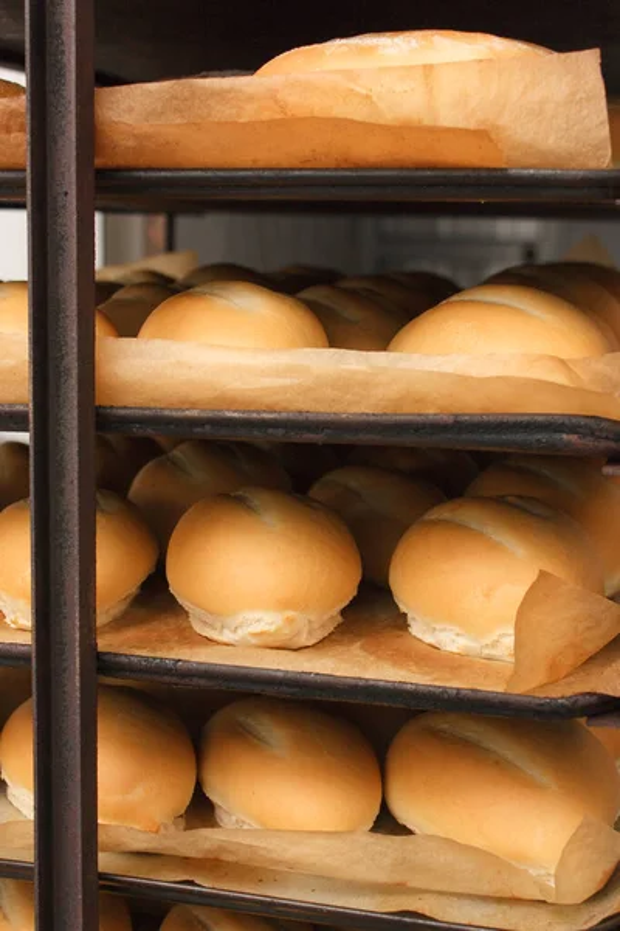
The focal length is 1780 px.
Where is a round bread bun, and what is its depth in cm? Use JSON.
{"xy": [396, 51], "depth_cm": 79.8}
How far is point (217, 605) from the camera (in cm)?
83.1
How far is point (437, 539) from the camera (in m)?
0.84
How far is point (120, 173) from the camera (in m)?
0.79
